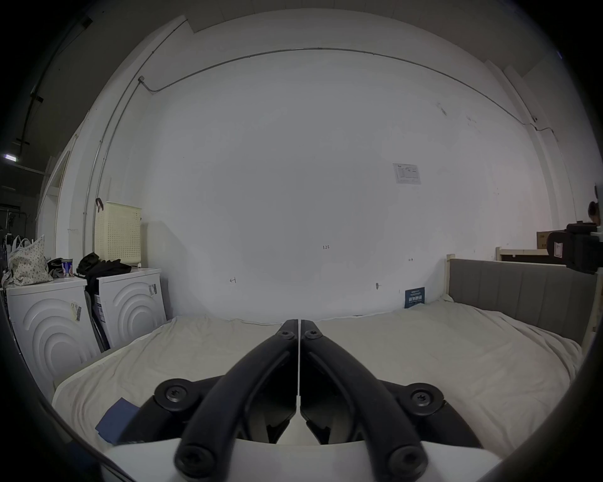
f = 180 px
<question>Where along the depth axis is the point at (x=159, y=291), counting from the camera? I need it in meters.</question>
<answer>around 1.029 meters</answer>
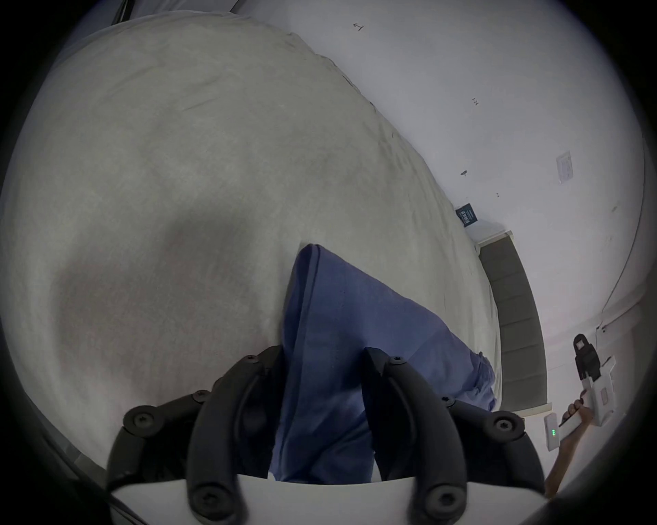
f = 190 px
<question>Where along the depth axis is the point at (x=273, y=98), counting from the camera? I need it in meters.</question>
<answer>around 0.193 meters</answer>
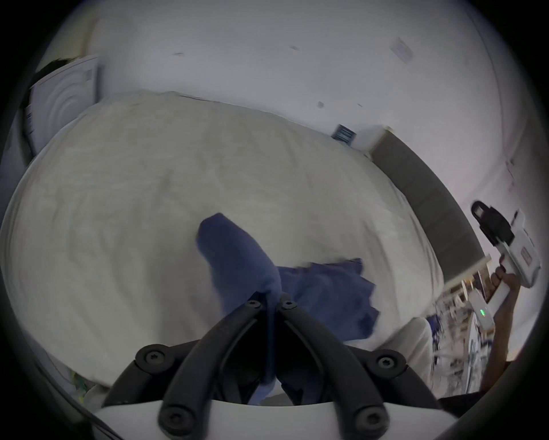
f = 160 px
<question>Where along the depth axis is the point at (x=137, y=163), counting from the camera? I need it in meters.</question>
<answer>around 0.281 meters</answer>
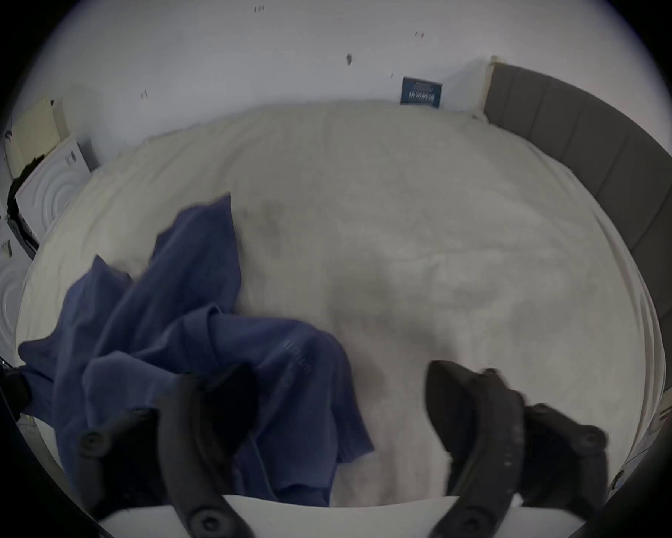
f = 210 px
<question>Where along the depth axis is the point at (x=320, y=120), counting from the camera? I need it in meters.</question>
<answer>around 0.404 meters</answer>
